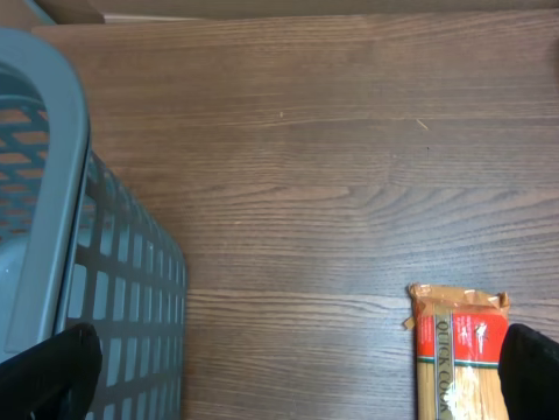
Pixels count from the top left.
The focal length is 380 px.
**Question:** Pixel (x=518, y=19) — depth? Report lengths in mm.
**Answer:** 478 millimetres, roughly.

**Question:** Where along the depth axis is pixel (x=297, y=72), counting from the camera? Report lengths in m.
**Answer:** 0.497 metres or so.

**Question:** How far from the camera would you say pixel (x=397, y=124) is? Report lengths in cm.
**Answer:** I'd estimate 45.5 centimetres.

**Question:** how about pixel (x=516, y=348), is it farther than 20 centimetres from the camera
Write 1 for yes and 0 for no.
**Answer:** 0

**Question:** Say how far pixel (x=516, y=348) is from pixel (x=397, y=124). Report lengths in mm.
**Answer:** It's about 410 millimetres.

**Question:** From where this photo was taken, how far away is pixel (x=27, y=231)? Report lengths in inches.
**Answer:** Estimated at 17.2 inches.

